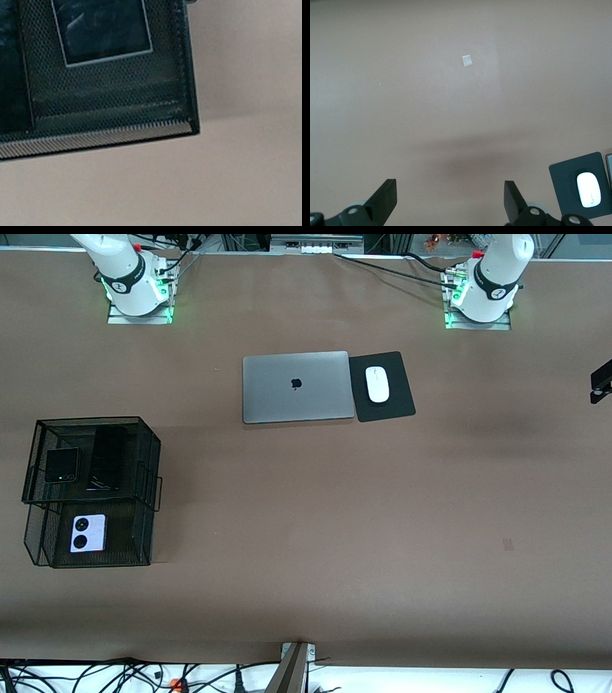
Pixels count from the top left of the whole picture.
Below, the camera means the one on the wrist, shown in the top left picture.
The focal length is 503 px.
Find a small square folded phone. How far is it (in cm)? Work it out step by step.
Location: (98, 9)
Edges: (54, 16), (142, 0)
Size in pixels = √((142 - 54)² + (16 - 0)²) = 89 px
Real size ≈ 7.1 cm
Distance from the camera = focal length · real size / size in pixels = 503 · 7.1 / 89 = 40.1 cm
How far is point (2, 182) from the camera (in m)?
0.586
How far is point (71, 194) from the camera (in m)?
0.591
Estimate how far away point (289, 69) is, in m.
0.557
